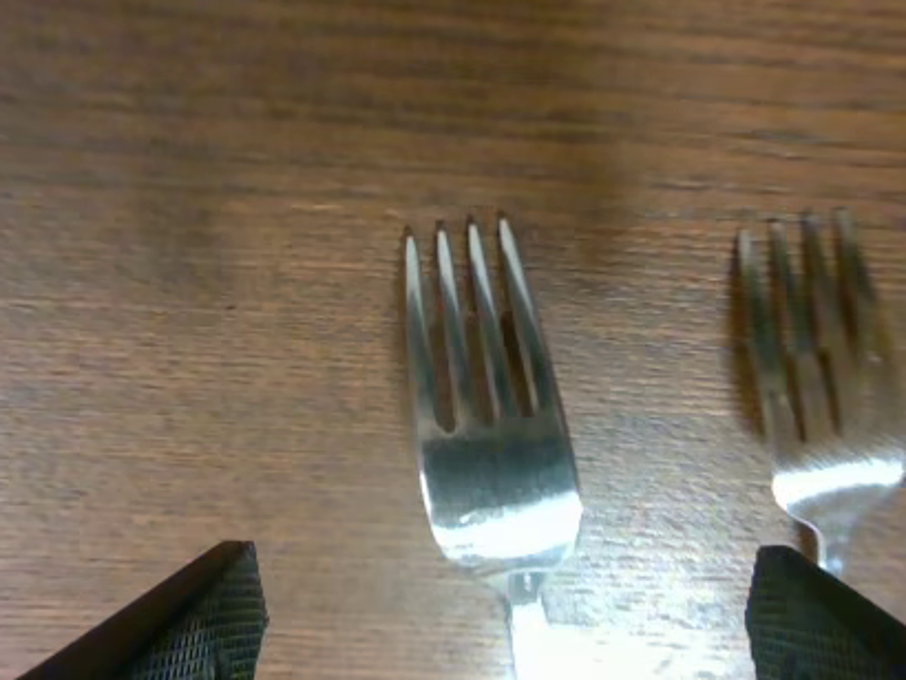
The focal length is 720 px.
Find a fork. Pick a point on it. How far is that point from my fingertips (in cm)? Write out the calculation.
Where the fingertips would meet: at (495, 580), depth ≈ 9.5 cm
Fork: at (496, 462), depth ≈ 11.9 cm
Forward = object depth - fingertip depth = 11.9 - 9.5 = 2.4 cm
Right of the fingertips ≈ 0.0 cm
Down from the fingertips ≈ -1.1 cm
Total distance = √(forward² + right² + down²) = √(2.4² + 0.0² + (-1.1)²) = 2.6 cm
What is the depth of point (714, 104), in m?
0.122
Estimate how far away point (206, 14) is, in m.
0.116
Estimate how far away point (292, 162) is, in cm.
12.3
